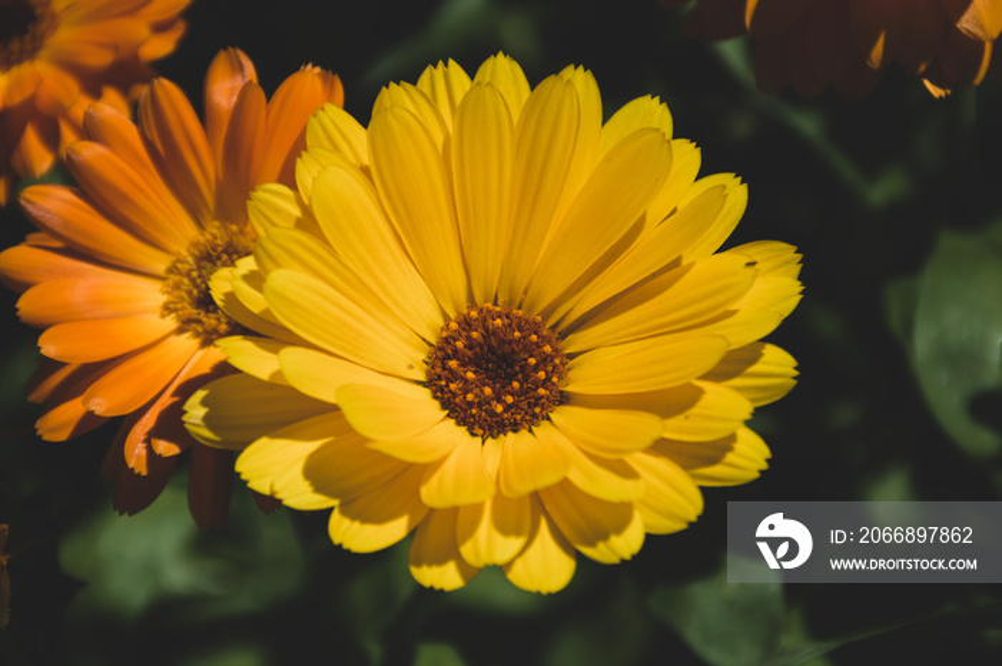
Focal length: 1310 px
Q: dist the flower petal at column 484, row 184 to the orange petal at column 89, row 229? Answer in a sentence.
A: They're about 5.2 cm apart.
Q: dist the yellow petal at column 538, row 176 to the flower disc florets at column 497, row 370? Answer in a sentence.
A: They're about 2.8 cm apart.
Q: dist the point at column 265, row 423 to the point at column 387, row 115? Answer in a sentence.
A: They're about 3.5 cm apart.
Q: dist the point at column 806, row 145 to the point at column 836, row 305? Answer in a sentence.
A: They're about 2.4 cm apart.
